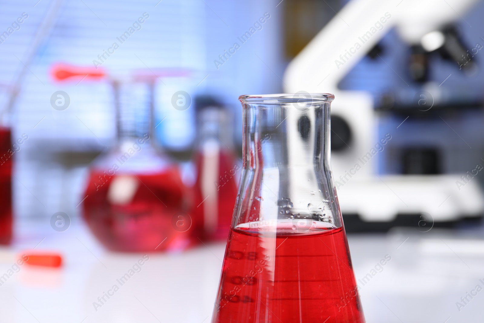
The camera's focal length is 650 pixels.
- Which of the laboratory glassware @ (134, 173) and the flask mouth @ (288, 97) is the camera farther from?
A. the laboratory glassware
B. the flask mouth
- A
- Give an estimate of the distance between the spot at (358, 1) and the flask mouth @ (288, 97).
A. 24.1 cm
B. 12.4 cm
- A
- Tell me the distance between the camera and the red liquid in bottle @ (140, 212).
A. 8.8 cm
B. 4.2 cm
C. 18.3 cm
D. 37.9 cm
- D
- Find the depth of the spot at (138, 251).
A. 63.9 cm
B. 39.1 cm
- B
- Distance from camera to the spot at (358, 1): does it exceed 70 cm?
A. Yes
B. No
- B
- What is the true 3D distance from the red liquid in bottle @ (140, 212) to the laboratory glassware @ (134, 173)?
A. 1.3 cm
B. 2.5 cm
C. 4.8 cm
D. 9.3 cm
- B
